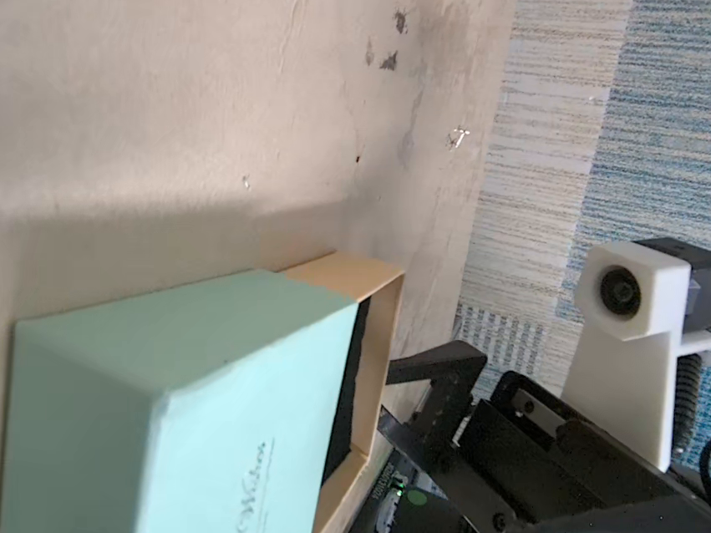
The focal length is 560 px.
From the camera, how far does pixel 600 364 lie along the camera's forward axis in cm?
27.0

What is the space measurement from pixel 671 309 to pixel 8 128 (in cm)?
23.7

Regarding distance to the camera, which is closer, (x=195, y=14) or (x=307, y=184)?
(x=195, y=14)

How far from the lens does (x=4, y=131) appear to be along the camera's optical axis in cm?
8.3

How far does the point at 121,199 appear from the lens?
111mm

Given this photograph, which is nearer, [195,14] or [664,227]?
[195,14]

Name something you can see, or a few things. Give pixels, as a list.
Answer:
- earrings (456, 135)

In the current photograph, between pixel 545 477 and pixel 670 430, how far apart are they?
2.16 inches

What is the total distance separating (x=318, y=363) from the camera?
142 mm

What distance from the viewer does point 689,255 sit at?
24.6 centimetres

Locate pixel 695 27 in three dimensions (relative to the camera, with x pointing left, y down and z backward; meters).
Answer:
(-0.299, -0.201, -0.544)

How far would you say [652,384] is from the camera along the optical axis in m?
0.250

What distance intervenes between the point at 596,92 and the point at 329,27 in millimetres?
476

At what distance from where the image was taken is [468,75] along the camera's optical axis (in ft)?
1.302

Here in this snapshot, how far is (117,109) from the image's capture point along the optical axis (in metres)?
0.104

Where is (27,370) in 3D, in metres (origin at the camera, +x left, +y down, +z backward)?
(0.058, 0.017, -0.092)

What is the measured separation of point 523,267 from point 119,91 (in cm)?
59.2

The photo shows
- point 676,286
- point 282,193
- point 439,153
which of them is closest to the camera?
point 282,193
